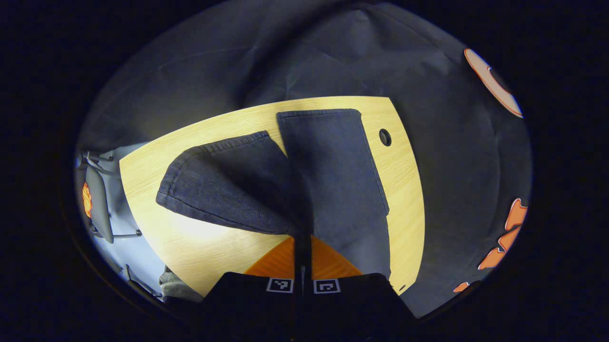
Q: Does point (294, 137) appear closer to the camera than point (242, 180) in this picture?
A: No
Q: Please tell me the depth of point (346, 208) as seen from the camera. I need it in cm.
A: Estimated at 31.3 cm.
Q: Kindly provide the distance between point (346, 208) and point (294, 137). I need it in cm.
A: It comes to 20.0 cm.
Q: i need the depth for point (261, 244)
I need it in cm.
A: Roughly 23.4 cm from the viewpoint.
